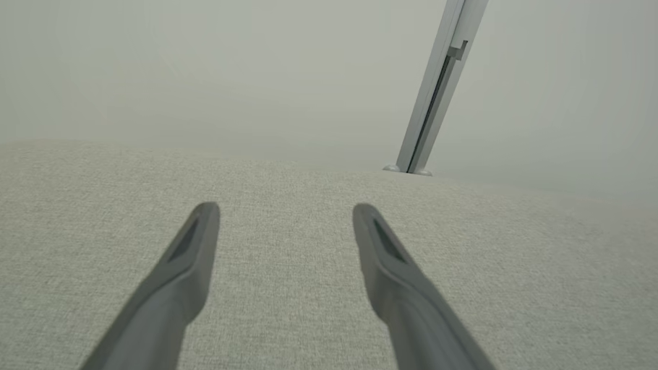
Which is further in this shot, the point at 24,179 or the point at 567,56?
the point at 567,56

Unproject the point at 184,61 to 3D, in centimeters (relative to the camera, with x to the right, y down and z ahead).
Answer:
(-27.5, -23.9, 65.4)

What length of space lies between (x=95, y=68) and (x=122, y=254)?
0.58 metres

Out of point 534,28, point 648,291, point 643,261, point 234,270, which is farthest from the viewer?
point 534,28

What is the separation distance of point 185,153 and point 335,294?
284mm

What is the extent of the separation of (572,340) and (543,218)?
178mm

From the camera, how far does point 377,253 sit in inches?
3.29

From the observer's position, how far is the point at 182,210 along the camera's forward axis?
301 mm

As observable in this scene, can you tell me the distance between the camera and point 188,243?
0.08 m

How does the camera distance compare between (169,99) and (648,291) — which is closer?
(648,291)

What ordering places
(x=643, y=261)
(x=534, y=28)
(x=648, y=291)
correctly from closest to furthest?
1. (x=648, y=291)
2. (x=643, y=261)
3. (x=534, y=28)

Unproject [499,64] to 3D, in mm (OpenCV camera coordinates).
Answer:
(323, -230, 698)

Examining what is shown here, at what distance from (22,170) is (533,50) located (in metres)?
0.82

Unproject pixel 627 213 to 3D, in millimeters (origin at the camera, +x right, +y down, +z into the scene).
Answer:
(368, 35, 456)

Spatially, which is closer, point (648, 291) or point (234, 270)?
point (234, 270)

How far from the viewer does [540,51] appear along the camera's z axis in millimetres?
690

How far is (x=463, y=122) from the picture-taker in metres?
0.76

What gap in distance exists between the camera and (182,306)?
7.4 cm

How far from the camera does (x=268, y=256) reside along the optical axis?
0.27 metres

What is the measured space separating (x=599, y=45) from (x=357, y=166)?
503mm

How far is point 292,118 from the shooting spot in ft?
2.37

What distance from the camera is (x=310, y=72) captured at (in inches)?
26.77

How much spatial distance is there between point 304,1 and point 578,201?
519 mm
